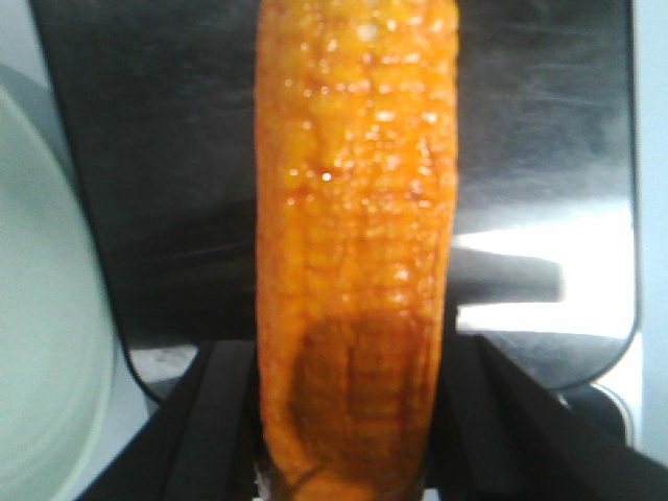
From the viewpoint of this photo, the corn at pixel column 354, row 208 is 3 inches away.
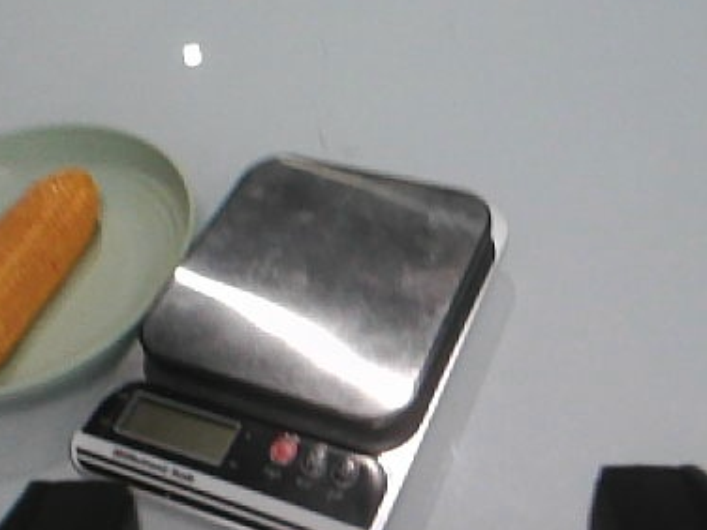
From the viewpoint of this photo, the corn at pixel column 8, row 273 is 18 inches away.
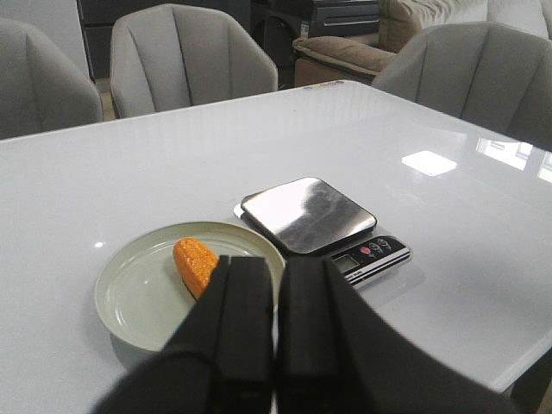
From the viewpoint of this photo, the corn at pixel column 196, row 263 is 17 inches away.
